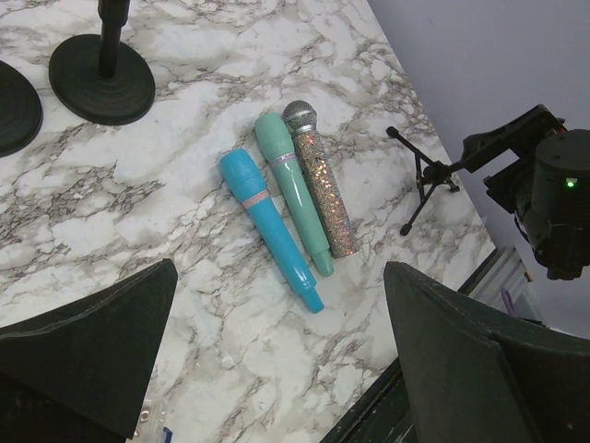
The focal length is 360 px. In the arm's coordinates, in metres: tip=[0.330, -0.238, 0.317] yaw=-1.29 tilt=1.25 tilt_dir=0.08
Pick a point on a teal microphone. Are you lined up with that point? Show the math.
Teal microphone: pixel (275, 142)
Where the gripper would land if lowered vertically: (152, 317)
Gap right in the image ≈ 0.121 m
Gap up in the image ≈ 0.228 m
Image right, in the arm's axes = (cos(yaw), sin(yaw)) = (cos(-1.29), sin(-1.29)) = (0.277, -0.961)
Image up, in the arm's axes = (-sin(yaw), cos(yaw)) = (0.961, 0.277)
Move = gap right × image right + gap up × image up = 0.121 × (0.277, -0.961) + 0.228 × (0.961, 0.277) = (0.253, -0.053) m
New position = tip + move = (0.330, -0.238) + (0.253, -0.053) = (0.583, -0.291) m
Distance to move = √(0.253² + (-0.053)²) = 0.258 m
Lined up (within 0.02 m)? 0.258 ≥ 0.02, so no
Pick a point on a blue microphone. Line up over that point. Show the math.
Blue microphone: pixel (246, 184)
Where the gripper would land if lowered vertically: (152, 317)
Gap right in the image ≈ 0.084 m
Gap up in the image ≈ 0.159 m
Image right, in the arm's axes = (cos(yaw), sin(yaw)) = (cos(-1.29), sin(-1.29)) = (0.277, -0.961)
Image up, in the arm's axes = (-sin(yaw), cos(yaw)) = (0.961, 0.277)
Move = gap right × image right + gap up × image up = 0.084 × (0.277, -0.961) + 0.159 × (0.961, 0.277) = (0.176, -0.037) m
New position = tip + move = (0.330, -0.238) + (0.176, -0.037) = (0.506, -0.275) m
Distance to move = √(0.176² + (-0.037)²) = 0.180 m
Lined up already (within 0.02 m)? 0.180 ≥ 0.02, so no
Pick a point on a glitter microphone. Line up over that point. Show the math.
Glitter microphone: pixel (300, 117)
Where the gripper would land if lowered vertically: (152, 317)
Gap right in the image ≈ 0.155 m
Gap up in the image ≈ 0.274 m
Image right, in the arm's axes = (cos(yaw), sin(yaw)) = (cos(-1.29), sin(-1.29)) = (0.277, -0.961)
Image up, in the arm's axes = (-sin(yaw), cos(yaw)) = (0.961, 0.277)
Move = gap right × image right + gap up × image up = 0.155 × (0.277, -0.961) + 0.274 × (0.961, 0.277) = (0.306, -0.073) m
New position = tip + move = (0.330, -0.238) + (0.306, -0.073) = (0.636, -0.311) m
Distance to move = √(0.306² + (-0.073)²) = 0.315 m
Lined up already (within 0.02 m)? 0.315 ≥ 0.02, so no
